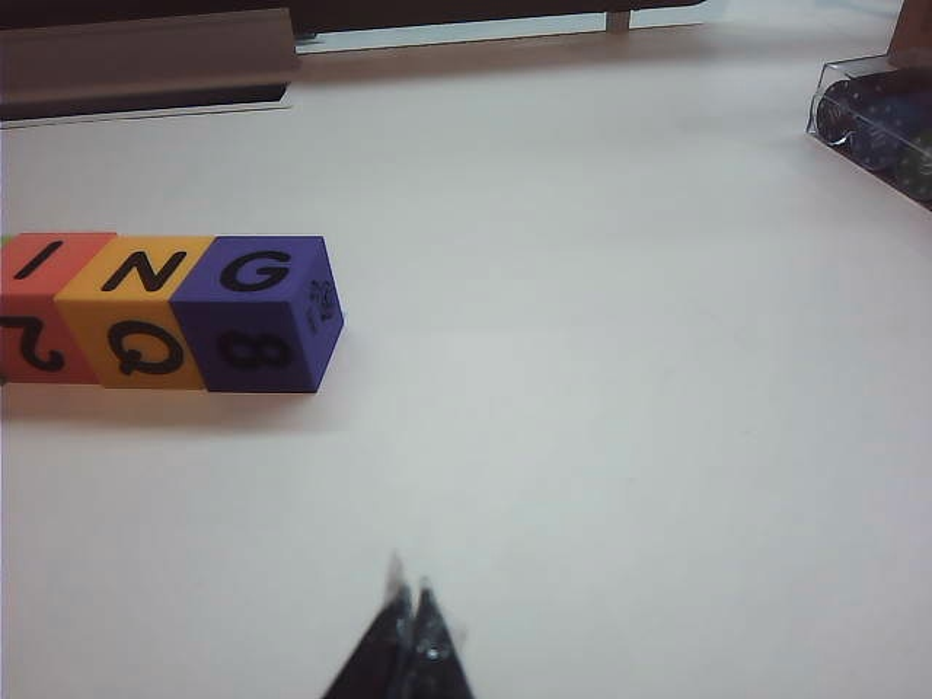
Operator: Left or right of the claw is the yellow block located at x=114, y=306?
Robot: Left.
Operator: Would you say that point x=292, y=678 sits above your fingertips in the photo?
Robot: No.
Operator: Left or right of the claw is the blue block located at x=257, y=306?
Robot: Left.
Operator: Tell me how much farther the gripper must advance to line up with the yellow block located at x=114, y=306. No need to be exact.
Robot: Around 0.18 m.
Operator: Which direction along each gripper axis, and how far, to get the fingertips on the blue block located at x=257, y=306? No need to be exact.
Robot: Left: 0.08 m; down: 0.04 m; forward: 0.17 m.
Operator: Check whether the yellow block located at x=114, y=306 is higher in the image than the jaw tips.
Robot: Yes.
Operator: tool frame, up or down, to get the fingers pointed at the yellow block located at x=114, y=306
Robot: Down.
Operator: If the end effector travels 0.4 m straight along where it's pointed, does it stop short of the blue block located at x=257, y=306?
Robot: No.
